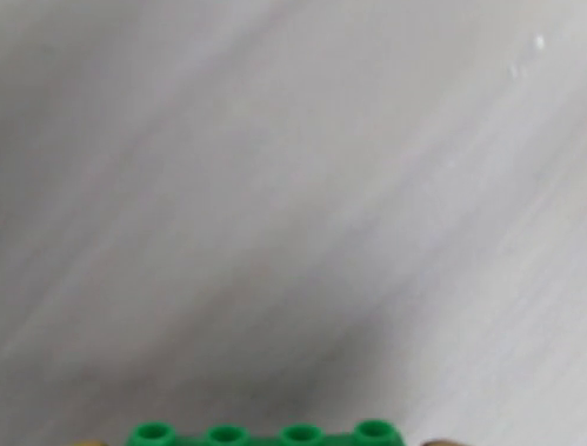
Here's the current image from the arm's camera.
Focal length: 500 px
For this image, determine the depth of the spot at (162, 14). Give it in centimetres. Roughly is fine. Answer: approx. 14 centimetres
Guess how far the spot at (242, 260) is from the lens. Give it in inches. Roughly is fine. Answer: approx. 5 inches
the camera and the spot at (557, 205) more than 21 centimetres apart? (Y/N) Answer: N
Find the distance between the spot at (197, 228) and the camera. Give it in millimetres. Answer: approx. 136 millimetres
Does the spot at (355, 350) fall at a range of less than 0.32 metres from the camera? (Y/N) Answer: Y
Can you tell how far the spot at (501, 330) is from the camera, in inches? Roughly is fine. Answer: approx. 5 inches
